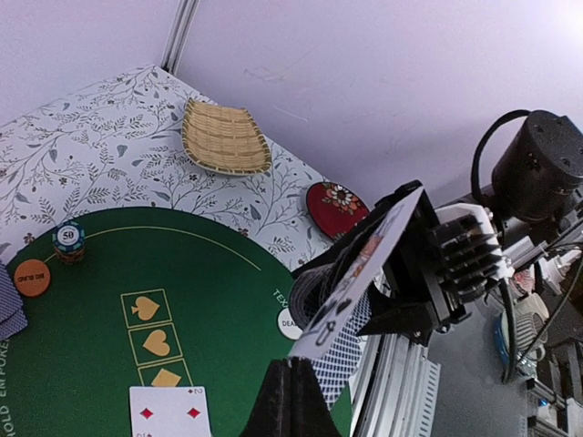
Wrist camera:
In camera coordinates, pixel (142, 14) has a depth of 50.7 cm.
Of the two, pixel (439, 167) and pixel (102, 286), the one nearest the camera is pixel (102, 286).
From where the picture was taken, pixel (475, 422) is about 42.5 cm away.
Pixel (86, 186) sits 38.8 cm from the camera.
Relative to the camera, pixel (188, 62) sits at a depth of 70.4 cm.
